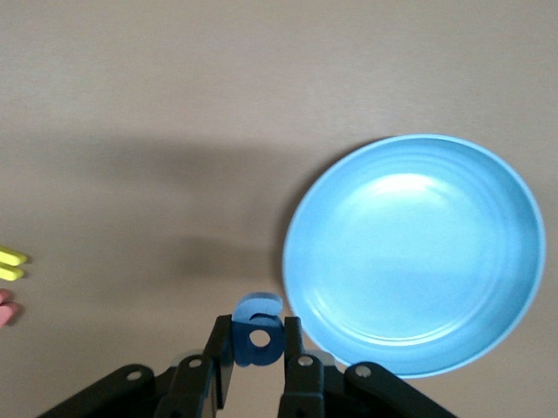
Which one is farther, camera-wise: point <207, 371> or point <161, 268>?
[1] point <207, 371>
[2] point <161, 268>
[2]
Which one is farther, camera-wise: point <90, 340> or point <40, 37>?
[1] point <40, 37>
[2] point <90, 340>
[2]
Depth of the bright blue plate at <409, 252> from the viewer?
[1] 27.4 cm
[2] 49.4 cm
[1]
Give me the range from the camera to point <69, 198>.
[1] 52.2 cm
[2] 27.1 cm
[2]
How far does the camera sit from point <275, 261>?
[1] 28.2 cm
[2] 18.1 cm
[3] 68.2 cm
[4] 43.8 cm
[1]
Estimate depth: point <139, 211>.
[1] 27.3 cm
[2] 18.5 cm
[1]
